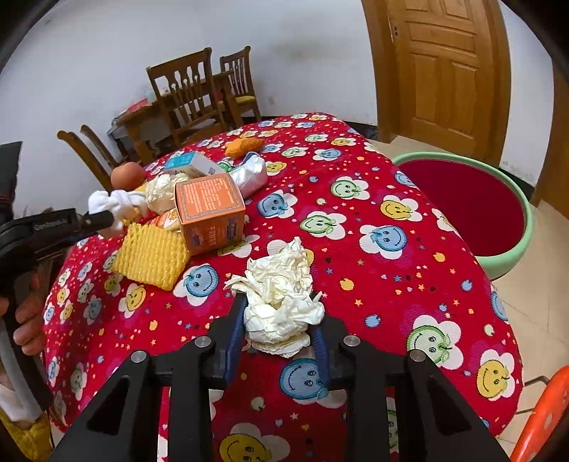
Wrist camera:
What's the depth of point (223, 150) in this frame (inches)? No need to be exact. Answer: 14 in.
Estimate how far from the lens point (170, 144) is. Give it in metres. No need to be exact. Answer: 1.16 m.
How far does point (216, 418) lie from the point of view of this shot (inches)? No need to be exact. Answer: 4 in.
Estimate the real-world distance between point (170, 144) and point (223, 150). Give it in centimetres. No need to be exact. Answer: 109 cm.
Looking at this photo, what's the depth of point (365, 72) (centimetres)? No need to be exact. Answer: 113 cm.
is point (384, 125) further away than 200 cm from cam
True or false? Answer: False.
